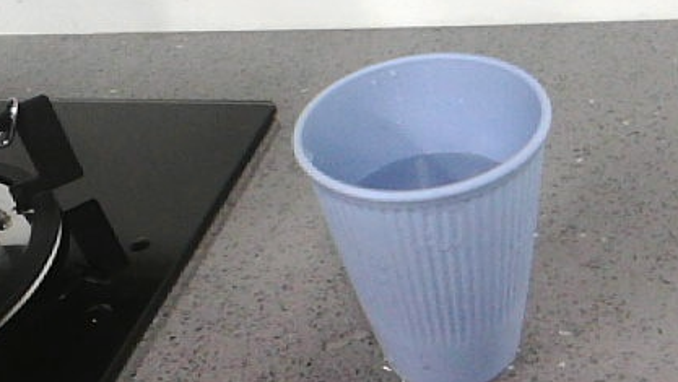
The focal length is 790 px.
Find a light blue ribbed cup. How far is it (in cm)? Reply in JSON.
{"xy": [420, 150], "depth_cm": 28.0}
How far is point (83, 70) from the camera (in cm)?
54.5
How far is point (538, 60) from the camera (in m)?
0.475
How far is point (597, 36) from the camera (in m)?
0.486
